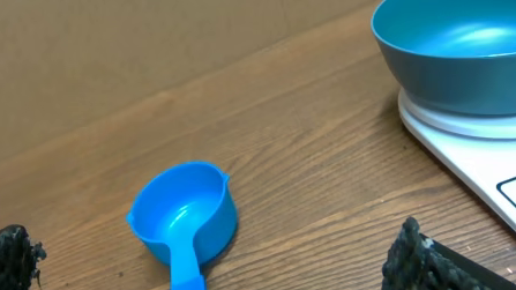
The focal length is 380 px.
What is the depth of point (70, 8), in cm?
55.0
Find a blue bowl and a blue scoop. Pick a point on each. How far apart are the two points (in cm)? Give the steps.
Blue bowl: at (478, 28), depth ≈ 34.1 cm
Blue scoop: at (181, 217), depth ≈ 34.7 cm
Difference in the image plane ≈ 32.3 cm
Depth difference = 34.7 - 34.1 = 0.6 cm
Distance = √(difference in the image plane² + depth difference²) = √(32.3² + 0.6²) = 32.3 cm
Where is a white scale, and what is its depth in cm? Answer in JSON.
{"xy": [514, 155], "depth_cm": 25.2}
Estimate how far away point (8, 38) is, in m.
0.557
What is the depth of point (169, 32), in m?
0.585
